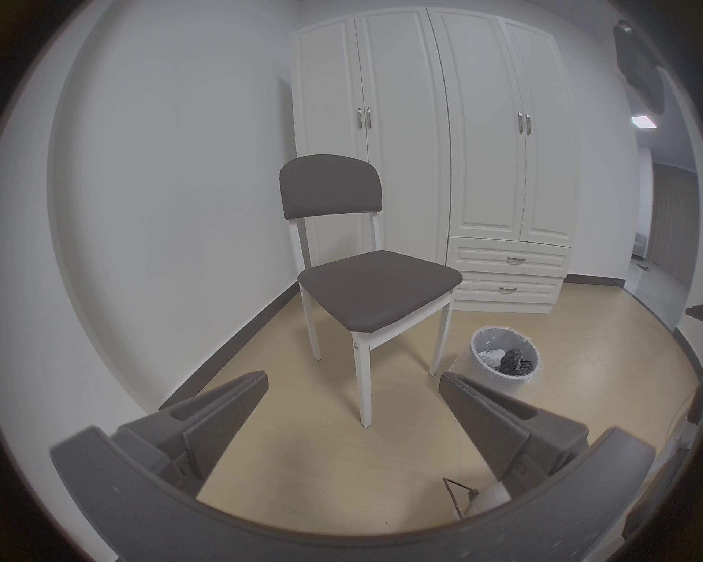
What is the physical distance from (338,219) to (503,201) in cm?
86.8

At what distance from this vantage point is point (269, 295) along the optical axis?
3.703ft

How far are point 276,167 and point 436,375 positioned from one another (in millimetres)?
1454

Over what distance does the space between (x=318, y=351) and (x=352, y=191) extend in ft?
2.148

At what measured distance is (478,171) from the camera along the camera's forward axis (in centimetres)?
71.6

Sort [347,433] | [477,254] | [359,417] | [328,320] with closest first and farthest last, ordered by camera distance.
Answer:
1. [347,433]
2. [359,417]
3. [477,254]
4. [328,320]

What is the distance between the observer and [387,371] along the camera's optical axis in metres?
0.725

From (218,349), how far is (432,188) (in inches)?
50.16

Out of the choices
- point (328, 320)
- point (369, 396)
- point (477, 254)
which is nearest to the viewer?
point (369, 396)

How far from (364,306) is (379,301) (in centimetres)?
3.5

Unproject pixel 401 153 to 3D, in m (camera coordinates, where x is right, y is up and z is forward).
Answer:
(0.243, 0.614, 0.786)

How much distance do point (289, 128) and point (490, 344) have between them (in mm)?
1743

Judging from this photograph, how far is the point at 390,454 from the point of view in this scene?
0.427 meters

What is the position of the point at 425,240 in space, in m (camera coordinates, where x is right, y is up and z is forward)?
(0.389, 0.216, 0.938)

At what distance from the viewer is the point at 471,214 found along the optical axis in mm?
812

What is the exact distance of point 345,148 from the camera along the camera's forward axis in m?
0.837

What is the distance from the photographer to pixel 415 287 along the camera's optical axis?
43.4cm

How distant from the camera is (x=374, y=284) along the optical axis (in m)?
0.465

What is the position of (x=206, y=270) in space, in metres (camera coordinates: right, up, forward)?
(-0.627, 0.051, 0.703)

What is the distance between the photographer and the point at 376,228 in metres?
0.758

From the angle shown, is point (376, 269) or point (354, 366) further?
point (354, 366)

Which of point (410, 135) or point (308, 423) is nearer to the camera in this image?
point (308, 423)

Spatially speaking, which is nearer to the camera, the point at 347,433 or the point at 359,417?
the point at 347,433
